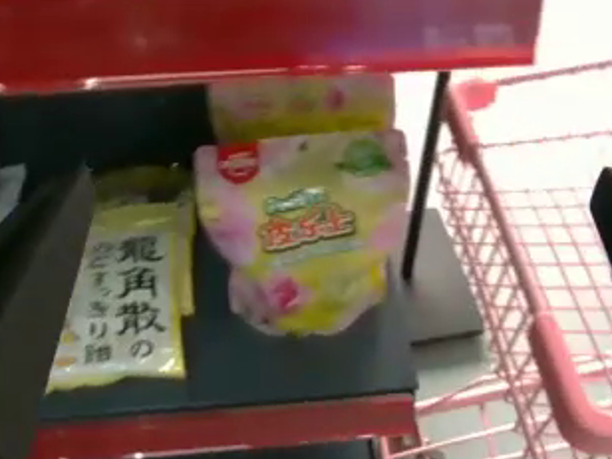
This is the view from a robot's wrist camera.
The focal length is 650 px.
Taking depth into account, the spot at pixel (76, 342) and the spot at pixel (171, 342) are 9 centimeters apart.
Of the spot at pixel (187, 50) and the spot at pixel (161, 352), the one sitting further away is the spot at pixel (161, 352).
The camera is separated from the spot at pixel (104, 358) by 59 centimeters.
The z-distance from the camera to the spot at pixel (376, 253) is 60 centimeters.
